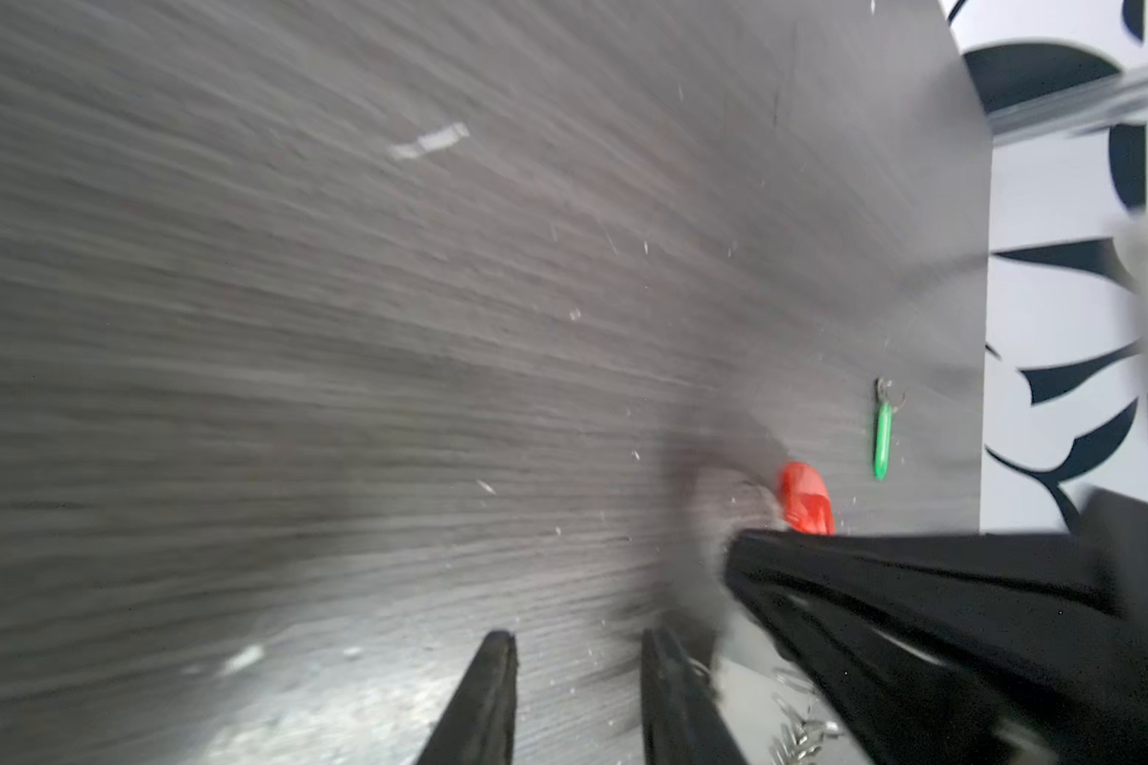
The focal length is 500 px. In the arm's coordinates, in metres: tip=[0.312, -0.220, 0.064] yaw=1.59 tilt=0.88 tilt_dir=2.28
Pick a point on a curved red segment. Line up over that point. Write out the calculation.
Curved red segment: at (802, 490)
Spot straight below the gripper: (451, 593)
Error right in the image: about 0.176 m
Error up in the image: about 0.007 m
Image right, in the arm's axes = (cos(yaw), sin(yaw)) = (cos(1.59), sin(1.59)) = (-0.019, 1.000)
Image up, in the arm's axes = (-sin(yaw), cos(yaw)) = (-1.000, -0.019)
Move = error right * image right + error up * image up = 0.176 * (-0.019, 1.000) + 0.007 * (-1.000, -0.019) = (-0.010, 0.176) m
Goal = tip + move = (0.312, -0.220) + (-0.010, 0.176) = (0.302, -0.044) m
Length of the move = sqrt((-0.010)^2 + 0.176^2) = 0.176 m
Lined up before moving (within 0.02 m)? 0.176 >= 0.02, so no
